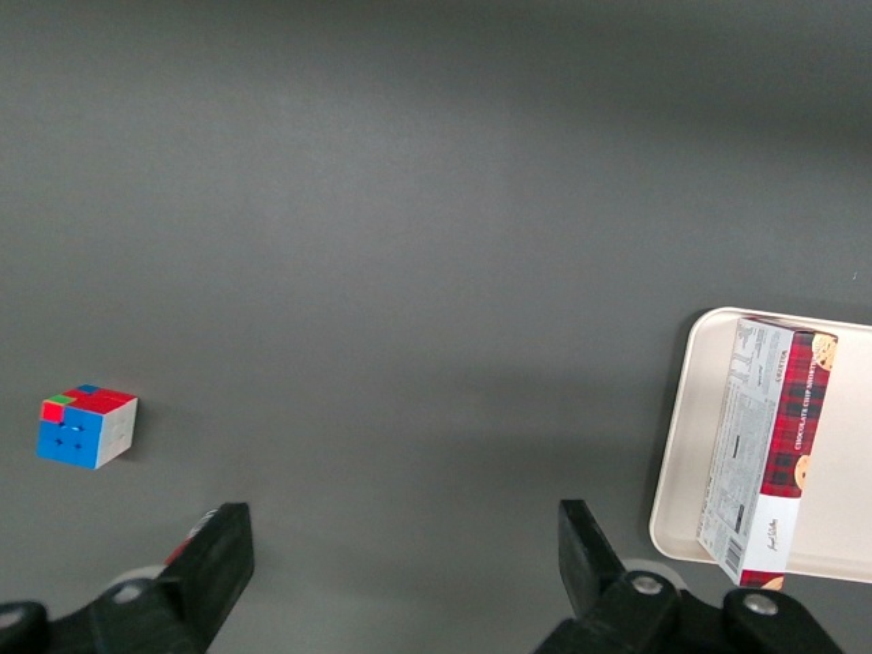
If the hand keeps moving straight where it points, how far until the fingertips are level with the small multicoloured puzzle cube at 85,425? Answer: 12.3 in
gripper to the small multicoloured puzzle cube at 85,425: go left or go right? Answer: left
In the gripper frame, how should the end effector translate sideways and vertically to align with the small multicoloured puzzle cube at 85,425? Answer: left by 12.3 in / down by 3.3 in
